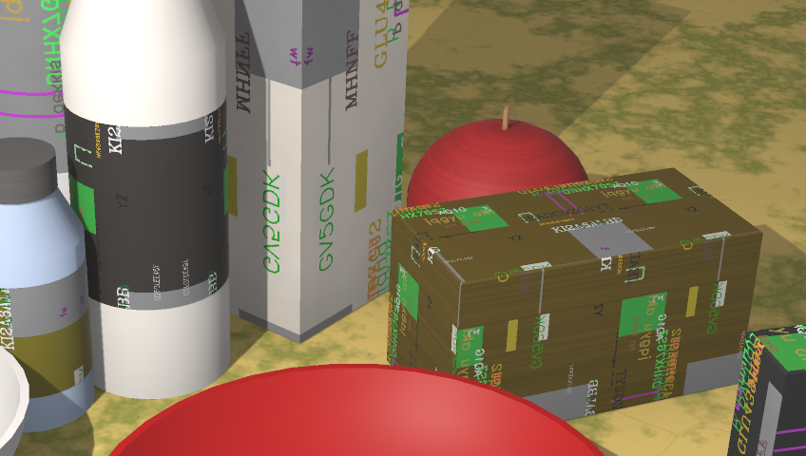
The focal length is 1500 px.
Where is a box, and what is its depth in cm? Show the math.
Pixel: (576, 291)
Edge pixels: (388, 328), (755, 273)
Size in the image = sqrt((755 - 388)^2 + (328 - 273)^2) = 371 px
Actual size: about 14.7 cm
Depth = focal length * actual size / size in the image = 1500 * 14.7 / 371 = 59.4 cm
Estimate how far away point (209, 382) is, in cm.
59.6
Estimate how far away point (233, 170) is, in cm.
61.5
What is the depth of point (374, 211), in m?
0.64
